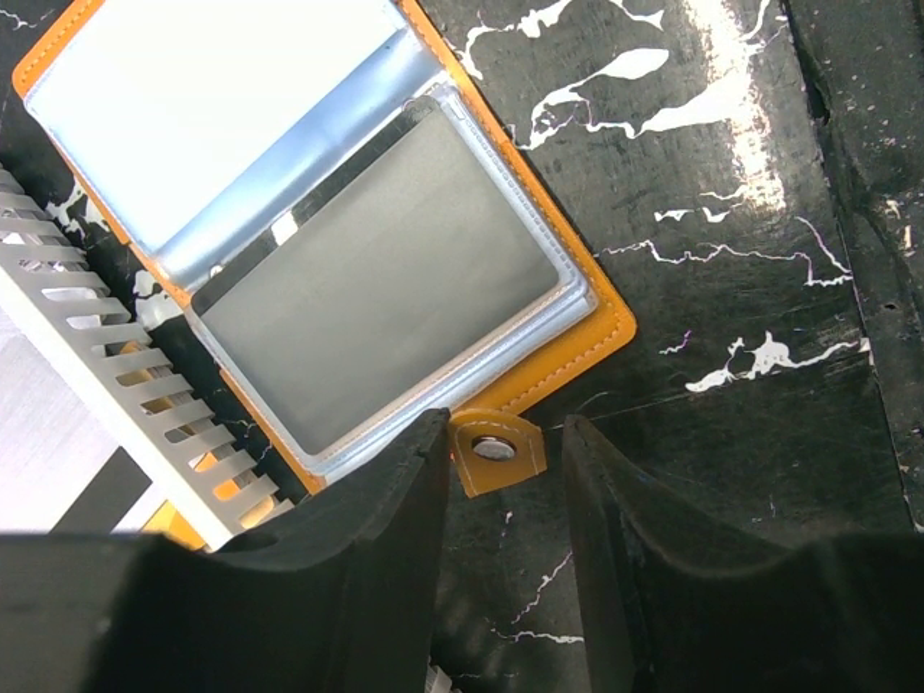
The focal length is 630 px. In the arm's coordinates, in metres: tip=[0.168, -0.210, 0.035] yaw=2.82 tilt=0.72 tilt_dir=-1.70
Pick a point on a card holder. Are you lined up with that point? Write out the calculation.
Card holder: pixel (296, 162)
Where the gripper would land if lowered straight down: (507, 419)
Error right in the image ≈ -0.054 m
Error up in the image ≈ 0.064 m
Image right, in the arm's axes = (cos(yaw), sin(yaw)) = (cos(2.82), sin(2.82)) = (-0.949, 0.316)
Image up, in the arm's axes = (-sin(yaw), cos(yaw)) = (-0.316, -0.949)
Move = error right * image right + error up * image up = -0.054 * (-0.949, 0.316) + 0.064 * (-0.316, -0.949) = (0.031, -0.078) m
Goal = tip + move = (0.168, -0.210) + (0.031, -0.078) = (0.199, -0.288) m
Length of the move = sqrt(0.031^2 + (-0.078)^2) = 0.084 m
Lined up (within 0.02 m)? 0.084 >= 0.02, so no
